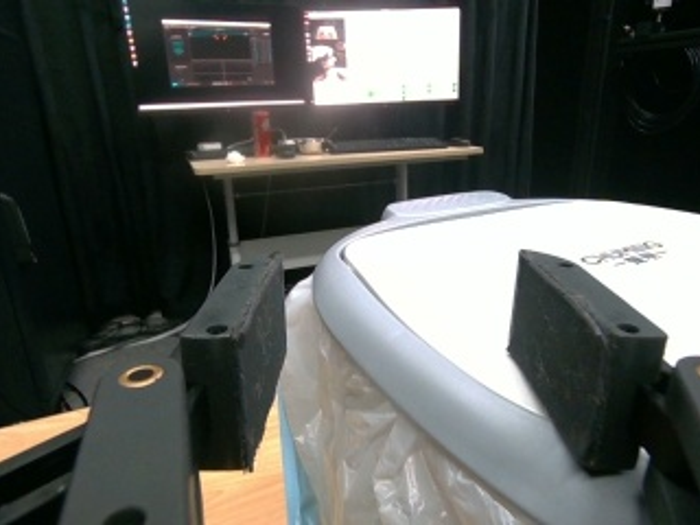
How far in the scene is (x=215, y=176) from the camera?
1.400 m

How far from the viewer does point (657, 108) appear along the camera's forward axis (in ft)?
4.344

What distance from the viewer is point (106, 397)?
6.5 centimetres

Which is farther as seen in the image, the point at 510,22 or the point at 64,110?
the point at 510,22

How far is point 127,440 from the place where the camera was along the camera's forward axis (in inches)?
2.27

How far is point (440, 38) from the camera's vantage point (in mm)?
1833

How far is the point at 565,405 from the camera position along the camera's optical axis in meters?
0.082

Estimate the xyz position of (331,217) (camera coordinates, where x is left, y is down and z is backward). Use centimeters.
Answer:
(8.1, -19.4, -207.0)

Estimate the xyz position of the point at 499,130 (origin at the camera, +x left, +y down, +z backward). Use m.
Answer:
(-0.723, -0.639, -2.284)

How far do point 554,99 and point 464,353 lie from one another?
61.94 inches

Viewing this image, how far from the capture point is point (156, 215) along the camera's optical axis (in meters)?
1.921

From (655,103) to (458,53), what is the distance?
0.783 meters

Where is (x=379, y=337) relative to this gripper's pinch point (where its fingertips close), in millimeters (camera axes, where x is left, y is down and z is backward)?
(3, 13, -18)

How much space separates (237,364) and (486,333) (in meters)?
0.077

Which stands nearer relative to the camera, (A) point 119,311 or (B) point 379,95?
(B) point 379,95

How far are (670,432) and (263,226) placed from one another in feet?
6.530

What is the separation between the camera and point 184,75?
5.340 feet

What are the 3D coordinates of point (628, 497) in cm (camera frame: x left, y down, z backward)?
(-4.4, 3.7, -7.4)

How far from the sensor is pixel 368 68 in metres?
1.818

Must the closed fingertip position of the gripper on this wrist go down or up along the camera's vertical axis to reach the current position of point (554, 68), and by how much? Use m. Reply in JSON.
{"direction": "up", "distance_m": 0.598}

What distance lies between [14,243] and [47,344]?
354 mm

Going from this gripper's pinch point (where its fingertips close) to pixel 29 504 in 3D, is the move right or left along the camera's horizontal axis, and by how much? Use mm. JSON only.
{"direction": "left", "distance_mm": 54}

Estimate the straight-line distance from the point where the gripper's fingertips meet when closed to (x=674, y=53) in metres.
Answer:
1.553

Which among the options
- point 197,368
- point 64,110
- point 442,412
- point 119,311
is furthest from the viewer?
point 119,311

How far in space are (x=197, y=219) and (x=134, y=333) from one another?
0.530m

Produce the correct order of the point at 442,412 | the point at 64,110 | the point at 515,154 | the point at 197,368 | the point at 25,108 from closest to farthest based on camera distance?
1. the point at 197,368
2. the point at 442,412
3. the point at 25,108
4. the point at 64,110
5. the point at 515,154

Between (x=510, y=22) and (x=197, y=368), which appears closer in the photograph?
(x=197, y=368)
